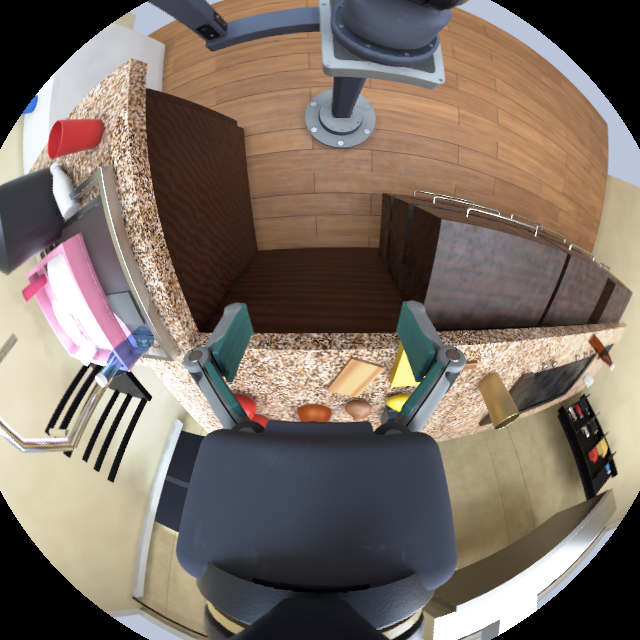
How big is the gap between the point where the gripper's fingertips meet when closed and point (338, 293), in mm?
707

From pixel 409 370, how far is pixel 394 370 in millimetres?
40

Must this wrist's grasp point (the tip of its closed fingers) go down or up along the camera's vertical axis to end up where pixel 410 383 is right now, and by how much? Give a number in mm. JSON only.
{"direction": "down", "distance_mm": 176}

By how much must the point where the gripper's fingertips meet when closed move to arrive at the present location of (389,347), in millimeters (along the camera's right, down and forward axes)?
(167, 69, 376)

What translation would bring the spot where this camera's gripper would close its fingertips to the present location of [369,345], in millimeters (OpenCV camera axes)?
(118, 64, 385)

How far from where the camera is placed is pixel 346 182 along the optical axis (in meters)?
1.025

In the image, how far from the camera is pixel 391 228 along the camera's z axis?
0.867 metres

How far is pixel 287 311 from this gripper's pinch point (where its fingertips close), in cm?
62.5

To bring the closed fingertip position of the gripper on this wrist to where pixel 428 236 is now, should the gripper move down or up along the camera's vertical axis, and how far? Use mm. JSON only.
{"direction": "up", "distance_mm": 228}

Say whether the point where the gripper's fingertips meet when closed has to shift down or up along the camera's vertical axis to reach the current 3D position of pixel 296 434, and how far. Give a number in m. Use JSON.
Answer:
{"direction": "down", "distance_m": 0.035}

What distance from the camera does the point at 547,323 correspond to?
0.610m

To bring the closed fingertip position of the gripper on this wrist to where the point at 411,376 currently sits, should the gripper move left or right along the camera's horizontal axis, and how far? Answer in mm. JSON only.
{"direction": "right", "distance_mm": 238}

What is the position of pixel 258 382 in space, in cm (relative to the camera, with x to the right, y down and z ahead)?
(-18.2, 18.5, 61.2)

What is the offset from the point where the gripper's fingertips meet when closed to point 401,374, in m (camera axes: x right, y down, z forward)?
(0.206, 0.142, 0.386)

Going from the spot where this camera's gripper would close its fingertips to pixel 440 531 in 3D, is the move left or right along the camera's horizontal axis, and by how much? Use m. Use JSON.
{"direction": "right", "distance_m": 0.025}

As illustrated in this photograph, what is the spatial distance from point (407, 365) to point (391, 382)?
8.0 centimetres

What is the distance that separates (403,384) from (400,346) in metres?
0.133

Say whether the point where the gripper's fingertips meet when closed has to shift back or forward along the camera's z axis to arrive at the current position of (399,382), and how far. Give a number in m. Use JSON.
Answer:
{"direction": "forward", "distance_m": 0.407}

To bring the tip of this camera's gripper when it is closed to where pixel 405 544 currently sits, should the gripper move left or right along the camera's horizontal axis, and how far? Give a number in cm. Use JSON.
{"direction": "right", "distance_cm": 1.6}

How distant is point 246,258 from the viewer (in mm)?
1102
